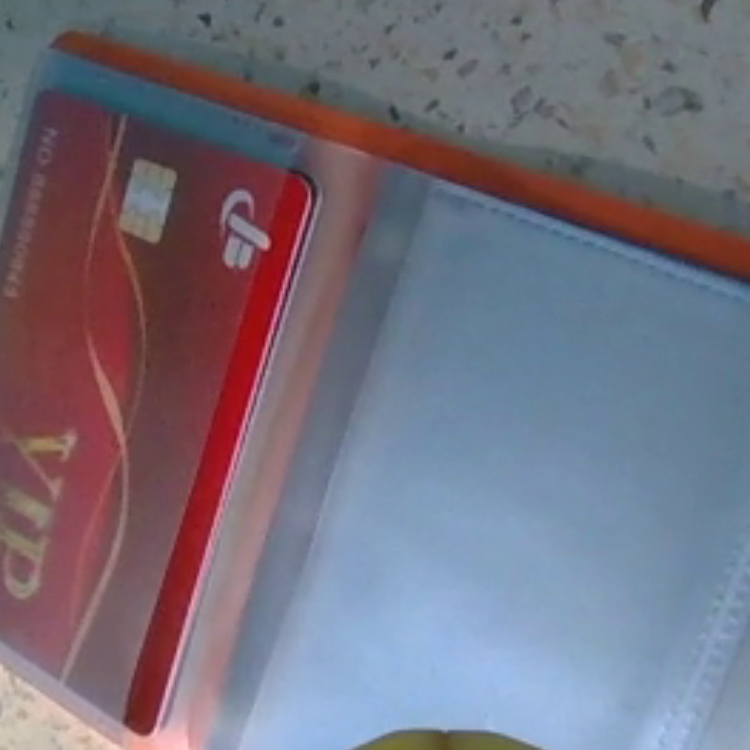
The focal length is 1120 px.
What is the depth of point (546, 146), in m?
0.145
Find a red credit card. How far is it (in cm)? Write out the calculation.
Location: (152, 240)
Opposite edges: (23, 655), (180, 136)
Span in the image = sqrt((180 - 23)^2 + (655 - 136)^2) = 542 px
Physical span ≈ 8.4 cm
Depth = focal length * physical span / span in the image = 1120 * 8.4 / 542 = 17.4 cm
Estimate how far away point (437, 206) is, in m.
0.141
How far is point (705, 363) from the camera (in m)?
0.126
